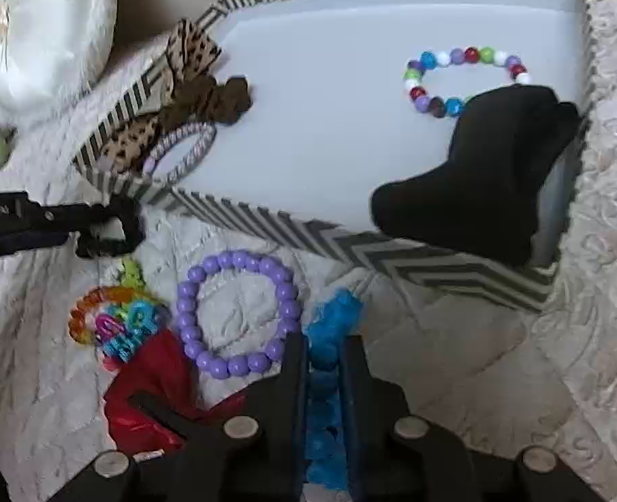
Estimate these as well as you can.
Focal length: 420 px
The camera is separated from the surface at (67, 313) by 24.8 cm.
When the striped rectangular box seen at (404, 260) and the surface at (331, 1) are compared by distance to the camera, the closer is the striped rectangular box seen at (404, 260).
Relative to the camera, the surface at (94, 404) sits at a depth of 19.5 cm.
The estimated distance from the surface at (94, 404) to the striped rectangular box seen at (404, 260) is 17.8 cm.
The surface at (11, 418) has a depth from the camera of 21.7 cm.
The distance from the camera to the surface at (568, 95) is 17.5 cm.
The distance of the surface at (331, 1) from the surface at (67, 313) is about 32.0 cm.
